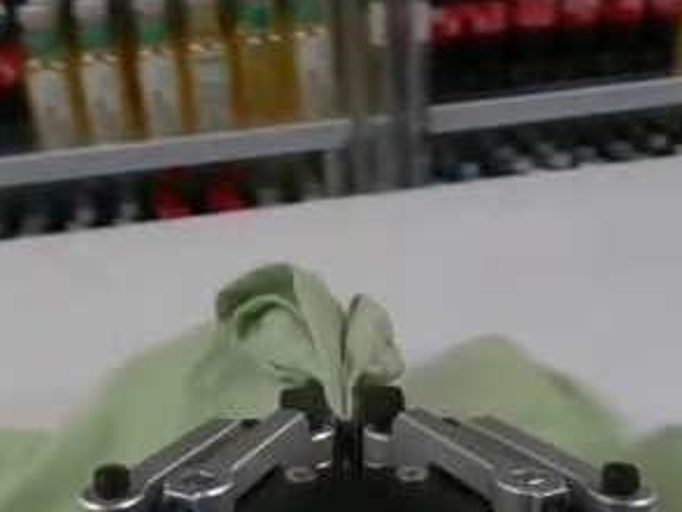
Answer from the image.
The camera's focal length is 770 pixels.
What distance separates the surface at (636, 431) from the camera, in inches?
Answer:
14.5 in
What distance separates the surface at (678, 492) from the camera, in inches?
Answer:
12.9 in
Estimate the distance that separates the surface at (399, 254) and the surface at (652, 410). [inches]
Answer:
8.1 in
